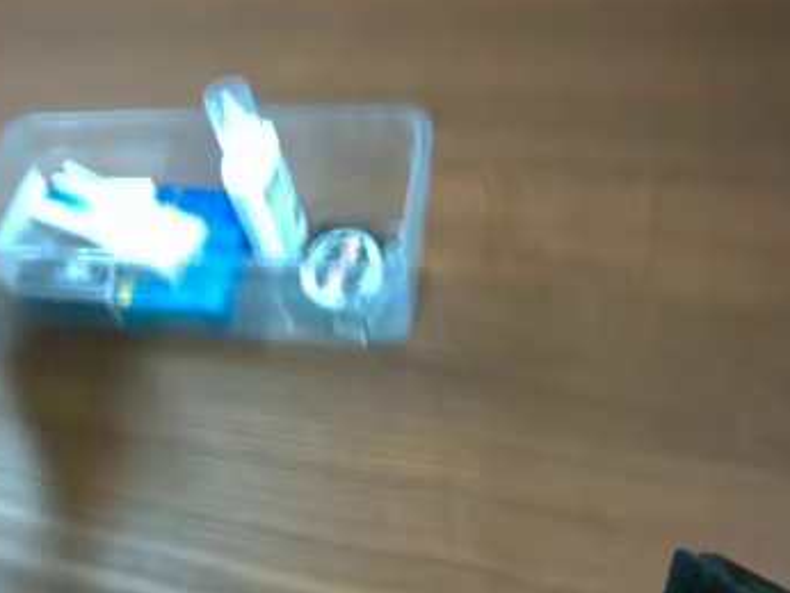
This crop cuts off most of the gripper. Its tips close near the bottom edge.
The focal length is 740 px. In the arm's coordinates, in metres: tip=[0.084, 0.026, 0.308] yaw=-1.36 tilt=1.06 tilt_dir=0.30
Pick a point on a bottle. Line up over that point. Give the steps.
Bottle: at (259, 185)
Where the gripper would land: below the image
Error right in the image ~ -0.084 m
Error up in the image ~ 0.316 m
Image right, in the arm's axes = (cos(yaw), sin(yaw)) = (cos(-1.36), sin(-1.36)) = (0.209, -0.978)
Image up, in the arm's axes = (-sin(yaw), cos(yaw)) = (0.978, 0.209)
Move = error right * image right + error up * image up = -0.084 * (0.209, -0.978) + 0.316 * (0.978, 0.209) = (0.291, 0.148) m
Goal = tip + move = (0.084, 0.026) + (0.291, 0.148) = (0.375, 0.174) m
Length of the move = sqrt(0.291**2 + 0.148**2) = 0.326 m
Lined up already (within 0.02 m)? 0.326 >= 0.02, so no
